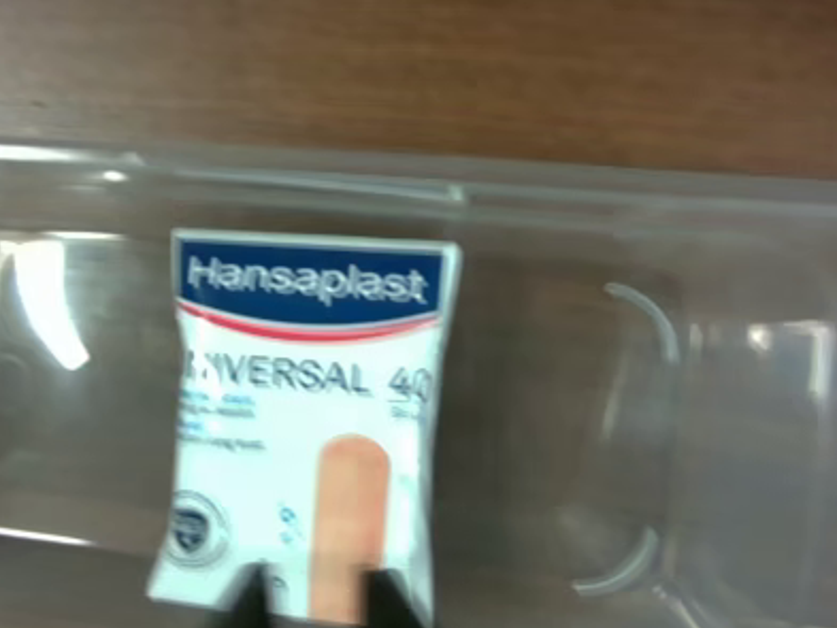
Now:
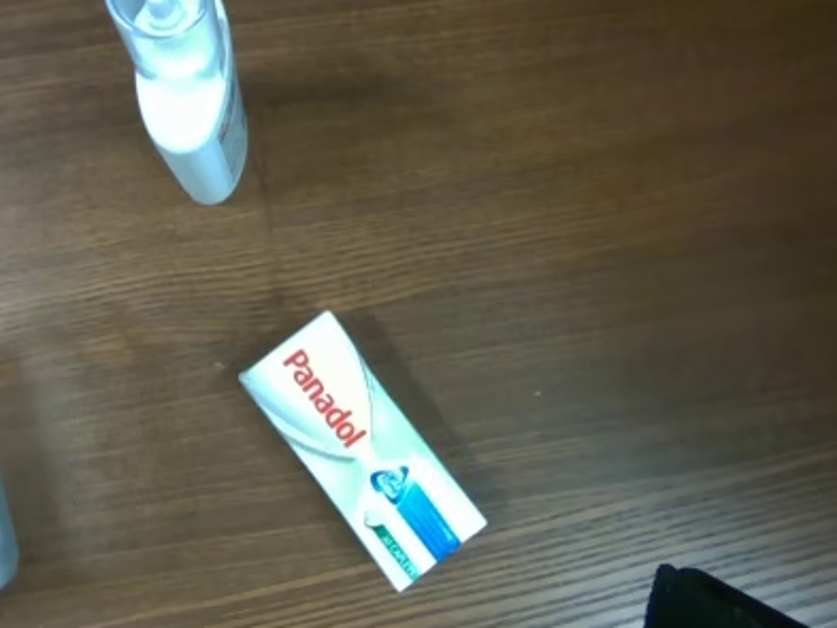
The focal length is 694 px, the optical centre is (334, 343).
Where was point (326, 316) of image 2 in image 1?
out of view
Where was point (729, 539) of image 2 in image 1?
out of view
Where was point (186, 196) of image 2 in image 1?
out of view
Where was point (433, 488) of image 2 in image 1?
out of view
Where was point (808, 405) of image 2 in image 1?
out of view
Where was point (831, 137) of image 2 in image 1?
out of view
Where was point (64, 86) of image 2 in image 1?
out of view
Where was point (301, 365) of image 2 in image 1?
out of view
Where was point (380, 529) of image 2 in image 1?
out of view
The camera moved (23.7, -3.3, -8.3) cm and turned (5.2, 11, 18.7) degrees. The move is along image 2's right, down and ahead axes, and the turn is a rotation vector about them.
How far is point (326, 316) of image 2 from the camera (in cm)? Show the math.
In image 1: out of view, so can't triangulate
Depth ≈ 30.3 cm
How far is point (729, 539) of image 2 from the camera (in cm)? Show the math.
In image 1: out of view, so can't triangulate
Depth ≈ 34.1 cm
